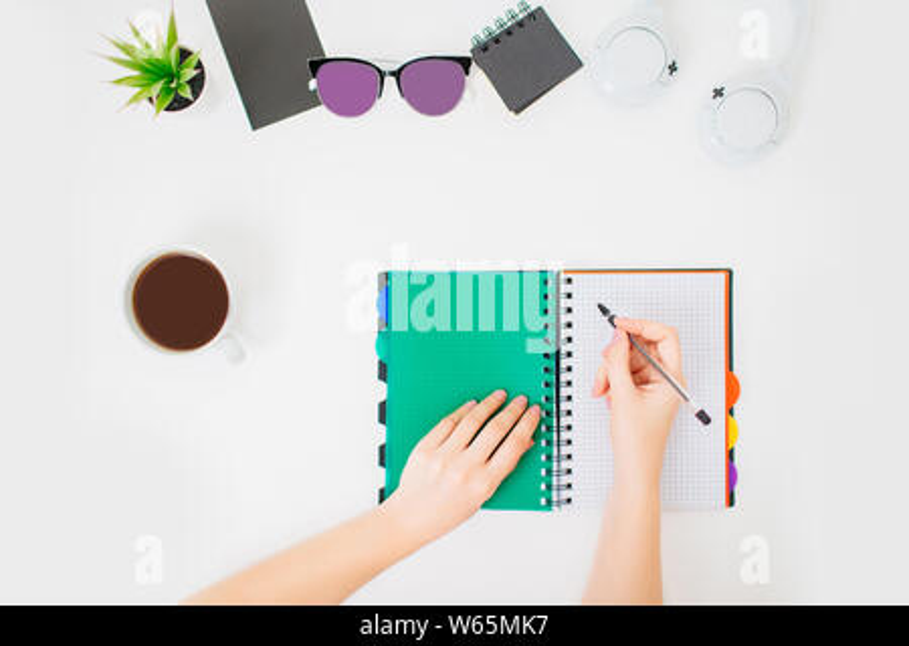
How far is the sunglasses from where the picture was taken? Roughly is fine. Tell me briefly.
It's 785 millimetres away.
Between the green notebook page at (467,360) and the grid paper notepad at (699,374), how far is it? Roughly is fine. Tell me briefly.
It comes to 204 millimetres.
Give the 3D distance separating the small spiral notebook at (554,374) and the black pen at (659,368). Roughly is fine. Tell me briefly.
Roughly 93 millimetres.
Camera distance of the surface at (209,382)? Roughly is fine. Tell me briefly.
809 millimetres from the camera.
